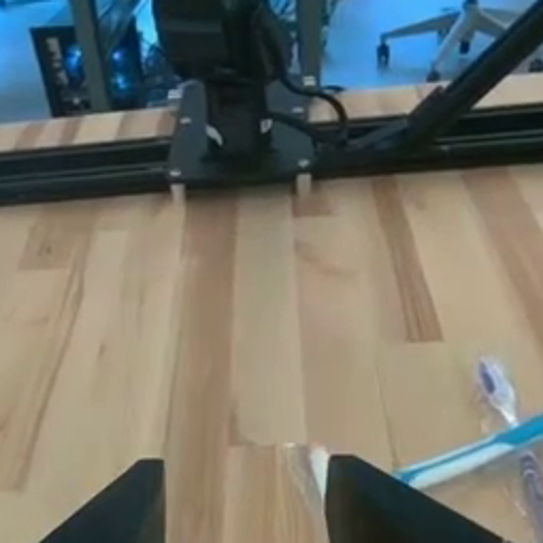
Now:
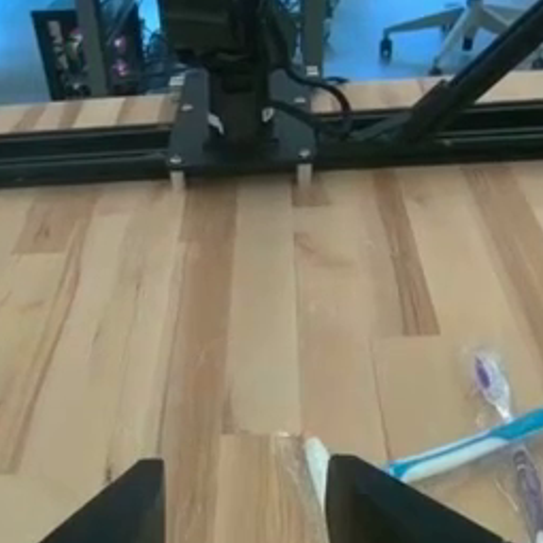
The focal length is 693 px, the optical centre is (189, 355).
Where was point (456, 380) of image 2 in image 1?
[461, 385]
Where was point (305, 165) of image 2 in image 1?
[304, 174]
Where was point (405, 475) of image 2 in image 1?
[413, 482]
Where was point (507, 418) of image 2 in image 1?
[513, 423]
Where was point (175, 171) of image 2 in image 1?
[176, 184]
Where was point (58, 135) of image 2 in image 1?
[59, 151]
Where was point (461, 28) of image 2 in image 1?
[457, 32]
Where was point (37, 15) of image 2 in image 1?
[35, 32]
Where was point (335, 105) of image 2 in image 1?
[332, 114]
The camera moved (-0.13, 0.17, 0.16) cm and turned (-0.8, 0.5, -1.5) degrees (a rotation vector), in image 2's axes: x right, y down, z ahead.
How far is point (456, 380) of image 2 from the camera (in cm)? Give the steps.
Match in image 1: (461, 385)
Lens distortion: small
With the camera's turn undone = (461, 385) rotated by (0.8, -0.5, 1.5) degrees = (453, 382)
Shift in x = 453 - 456 = -3 px, too small to triangulate
Estimated depth ≈ 39.4 cm
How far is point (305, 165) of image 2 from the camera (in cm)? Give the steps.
Match in image 1: (304, 174)
Lens distortion: small
With the camera's turn undone = (304, 174) rotated by (0.8, -0.5, 1.5) degrees = (303, 167)
Shift in x = 303 - 305 = -2 px, too small to triangulate
Estimated depth ≈ 56.6 cm
